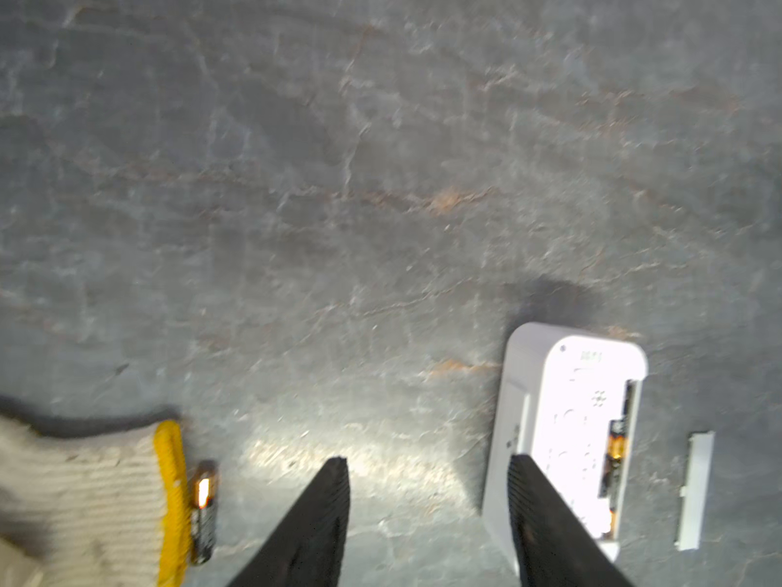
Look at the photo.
**Say how far the tool tip is from the loose battery at (204, 512). I need it in inches. Leave out the unit.**
6

**Compute the distance along the gripper's forward axis from the finger tips to the alarm at (573, 432). I need it in inches. Leave out the unit.**
3

**left or right to line up w/ the alarm at (573, 432)?**
right

